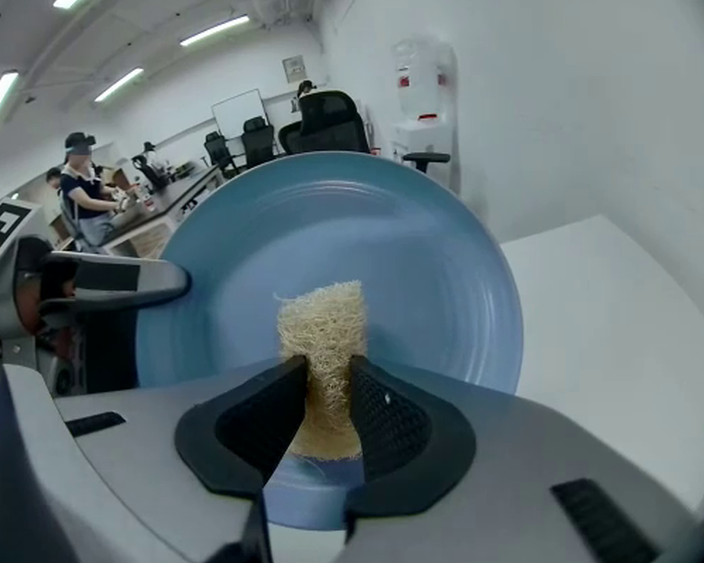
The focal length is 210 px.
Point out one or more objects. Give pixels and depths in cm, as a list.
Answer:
- sponge [320, 326]: 11.0 cm

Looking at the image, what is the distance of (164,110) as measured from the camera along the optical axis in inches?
103.94

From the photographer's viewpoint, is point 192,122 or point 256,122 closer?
point 256,122

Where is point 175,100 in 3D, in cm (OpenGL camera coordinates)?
(-363.2, 370.2, -260.5)

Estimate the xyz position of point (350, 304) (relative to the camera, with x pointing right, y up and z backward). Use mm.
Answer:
(-1, -12, -113)

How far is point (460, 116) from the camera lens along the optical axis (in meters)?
0.868

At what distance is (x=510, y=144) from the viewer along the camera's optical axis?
0.679 m

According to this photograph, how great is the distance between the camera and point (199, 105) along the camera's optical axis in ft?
9.376

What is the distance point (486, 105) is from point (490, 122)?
0.264 ft

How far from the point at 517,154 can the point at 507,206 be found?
24.3 centimetres

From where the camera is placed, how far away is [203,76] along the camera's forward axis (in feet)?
8.213

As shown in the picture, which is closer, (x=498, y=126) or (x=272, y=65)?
(x=498, y=126)

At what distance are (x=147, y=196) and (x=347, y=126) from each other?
57.94 inches

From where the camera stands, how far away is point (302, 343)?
0.109 metres

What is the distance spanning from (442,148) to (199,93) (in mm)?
5016

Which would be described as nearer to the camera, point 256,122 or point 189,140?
point 256,122

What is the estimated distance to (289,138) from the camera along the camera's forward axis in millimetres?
780

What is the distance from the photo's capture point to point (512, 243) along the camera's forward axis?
37.7 cm
